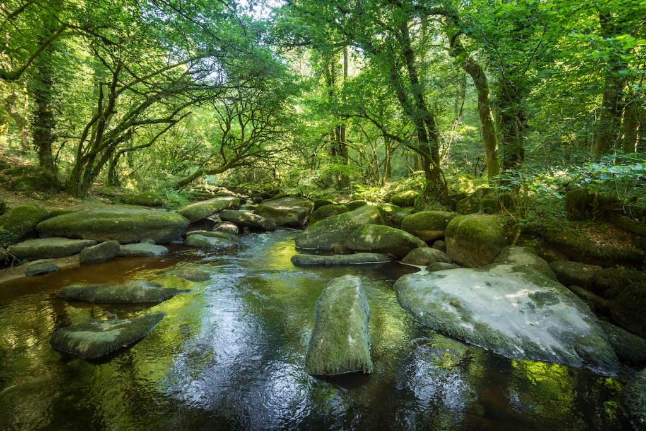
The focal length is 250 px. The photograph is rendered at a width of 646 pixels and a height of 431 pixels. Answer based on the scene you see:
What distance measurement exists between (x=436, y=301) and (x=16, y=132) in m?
15.1

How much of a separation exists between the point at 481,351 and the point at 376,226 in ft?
16.2

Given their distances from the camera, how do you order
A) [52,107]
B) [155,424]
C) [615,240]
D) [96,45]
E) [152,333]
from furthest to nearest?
[52,107] → [96,45] → [615,240] → [152,333] → [155,424]

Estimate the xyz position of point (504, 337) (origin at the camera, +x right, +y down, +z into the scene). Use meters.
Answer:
(2.49, 1.67, 3.38)

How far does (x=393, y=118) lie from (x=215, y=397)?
9.54 meters

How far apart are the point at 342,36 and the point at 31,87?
9589 millimetres

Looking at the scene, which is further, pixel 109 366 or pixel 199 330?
pixel 199 330

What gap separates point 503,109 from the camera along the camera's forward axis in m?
4.91

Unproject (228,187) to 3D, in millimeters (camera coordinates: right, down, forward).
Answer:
(-8290, -2479, 21547)

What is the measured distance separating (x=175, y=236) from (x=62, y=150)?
7.14m

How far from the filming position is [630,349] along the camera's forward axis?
3.09 m

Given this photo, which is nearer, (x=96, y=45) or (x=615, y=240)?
(x=615, y=240)

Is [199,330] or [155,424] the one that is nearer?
[155,424]

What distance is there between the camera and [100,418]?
228 centimetres

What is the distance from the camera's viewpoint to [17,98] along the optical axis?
314 inches

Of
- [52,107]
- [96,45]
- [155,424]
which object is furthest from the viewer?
[52,107]

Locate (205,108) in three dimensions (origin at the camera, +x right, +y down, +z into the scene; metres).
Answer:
(-5.67, -5.14, 11.90)

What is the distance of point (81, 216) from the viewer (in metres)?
7.71

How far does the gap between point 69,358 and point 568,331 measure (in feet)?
21.0

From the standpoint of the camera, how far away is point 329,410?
2436 millimetres

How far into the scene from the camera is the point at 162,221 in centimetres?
895

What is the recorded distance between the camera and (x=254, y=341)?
3.55m

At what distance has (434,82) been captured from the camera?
24.9 ft
